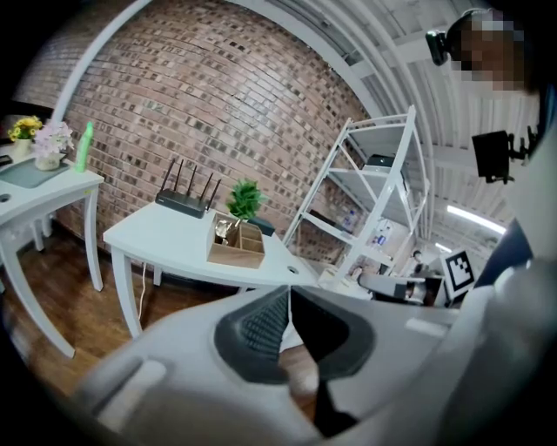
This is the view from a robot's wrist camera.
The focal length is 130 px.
1. Please give distance of the spot at pixel (291, 214) from the spot at pixel (357, 271). Give it in cm.
around 90.9 cm
2. Need depth of the spot at pixel (314, 228) from the camera. Give it in cm.
around 124.4 cm
3. Estimate how far the spot at pixel (316, 124) lies from the spot at pixel (194, 276) in the physical scene. Give it in cm.
around 120.4 cm
4. Which of the two, the spot at pixel (282, 168) or the spot at pixel (291, 214), is further from the camera?
the spot at pixel (291, 214)
5. What's the range from the camera to the spot at pixel (194, 276), in cm?
around 32.6 cm
